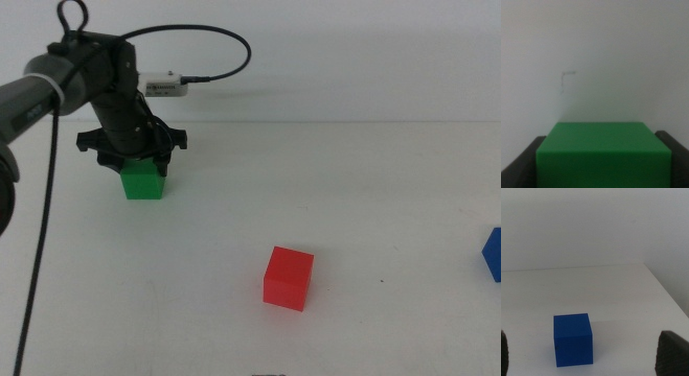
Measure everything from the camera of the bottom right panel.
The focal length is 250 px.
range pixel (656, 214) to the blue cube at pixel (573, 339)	431 mm
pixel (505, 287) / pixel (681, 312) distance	375 mm
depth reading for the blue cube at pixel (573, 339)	312 mm
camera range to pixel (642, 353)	357 mm
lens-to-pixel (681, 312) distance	460 mm
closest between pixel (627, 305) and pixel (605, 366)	pixel (605, 366)
